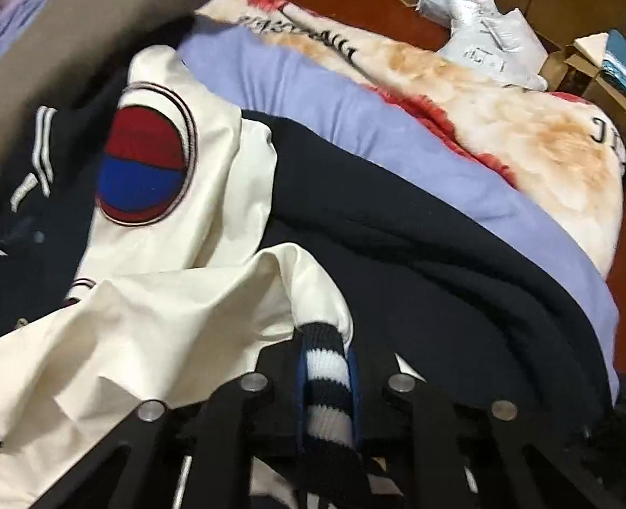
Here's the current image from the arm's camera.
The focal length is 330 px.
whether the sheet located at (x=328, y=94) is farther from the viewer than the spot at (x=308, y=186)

Yes

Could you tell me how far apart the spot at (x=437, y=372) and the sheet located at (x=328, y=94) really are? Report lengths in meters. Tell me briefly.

Between the spot at (x=437, y=372) and the sheet located at (x=328, y=94), the distance is 0.23 meters.

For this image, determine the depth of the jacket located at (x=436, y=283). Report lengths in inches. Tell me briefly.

Along the camera's viewing axis, the jacket located at (x=436, y=283) is 7 inches out.

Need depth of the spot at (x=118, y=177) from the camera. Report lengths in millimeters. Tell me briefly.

Looking through the camera, the spot at (x=118, y=177) is about 227 millimeters away.

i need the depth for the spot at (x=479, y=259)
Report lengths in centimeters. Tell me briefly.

The spot at (x=479, y=259) sits 18 centimeters from the camera.

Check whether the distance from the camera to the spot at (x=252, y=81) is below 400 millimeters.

Yes

